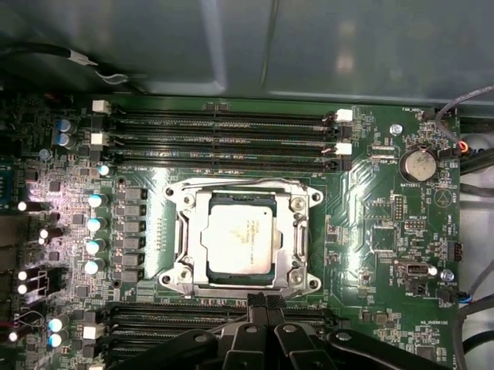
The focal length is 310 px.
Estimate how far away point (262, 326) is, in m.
0.114
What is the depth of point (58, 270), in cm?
19.3
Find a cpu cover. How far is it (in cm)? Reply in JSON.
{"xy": [201, 230], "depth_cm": 18.9}
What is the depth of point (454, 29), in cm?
11.8
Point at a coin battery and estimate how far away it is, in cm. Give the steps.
Position in the image: (417, 165)
Edges: (403, 177), (433, 153)
Size in the image = √((433 - 403)² + (177 - 153)²) = 38 px
Actual size ≈ 2.4 cm
Distance from the camera = focal length · actual size / size in the image = 310 · 2.4 / 38 = 19.6 cm
